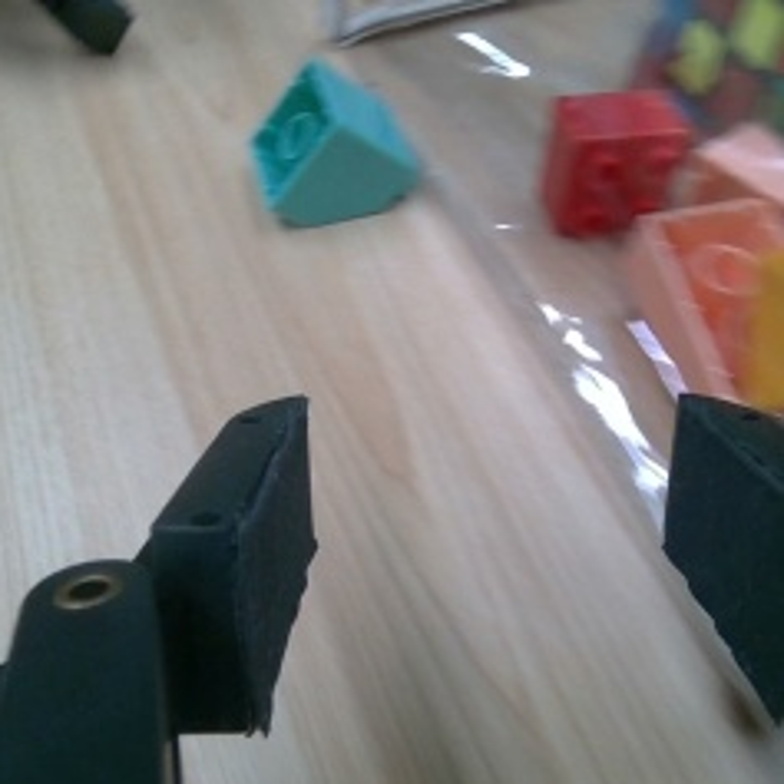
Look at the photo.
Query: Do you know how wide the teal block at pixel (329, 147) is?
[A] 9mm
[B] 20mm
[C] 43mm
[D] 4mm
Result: C
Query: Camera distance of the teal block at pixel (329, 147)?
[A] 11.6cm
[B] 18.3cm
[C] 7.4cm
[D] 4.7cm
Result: B
